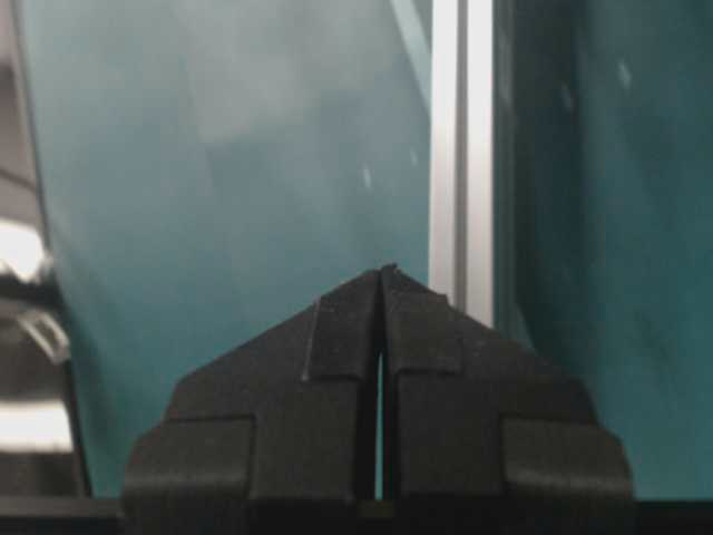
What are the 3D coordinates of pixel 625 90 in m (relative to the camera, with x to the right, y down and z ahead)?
(0.135, -0.093, 0.358)

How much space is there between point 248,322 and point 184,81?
0.548 ft

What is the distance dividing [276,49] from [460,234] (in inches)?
6.84

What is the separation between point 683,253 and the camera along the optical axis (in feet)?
1.108

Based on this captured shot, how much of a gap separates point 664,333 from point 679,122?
102 mm

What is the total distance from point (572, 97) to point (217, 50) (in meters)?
0.226

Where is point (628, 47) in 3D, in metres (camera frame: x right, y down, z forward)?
(0.137, -0.115, 0.361)

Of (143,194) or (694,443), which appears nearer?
(694,443)

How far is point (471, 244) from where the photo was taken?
0.362m

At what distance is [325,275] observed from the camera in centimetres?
41.3

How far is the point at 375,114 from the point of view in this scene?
415 millimetres

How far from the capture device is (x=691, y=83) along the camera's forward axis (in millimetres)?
347

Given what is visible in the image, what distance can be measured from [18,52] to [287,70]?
0.229m

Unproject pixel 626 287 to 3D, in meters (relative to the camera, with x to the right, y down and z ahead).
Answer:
(0.130, 0.004, 0.345)

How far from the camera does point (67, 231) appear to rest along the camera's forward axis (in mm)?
492

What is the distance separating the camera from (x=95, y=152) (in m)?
0.493

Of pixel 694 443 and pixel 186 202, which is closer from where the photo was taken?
pixel 694 443

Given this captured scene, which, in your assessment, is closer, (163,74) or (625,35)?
(625,35)

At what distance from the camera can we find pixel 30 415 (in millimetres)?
494

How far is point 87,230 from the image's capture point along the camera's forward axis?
0.486 metres

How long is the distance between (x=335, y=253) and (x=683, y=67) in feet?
0.659
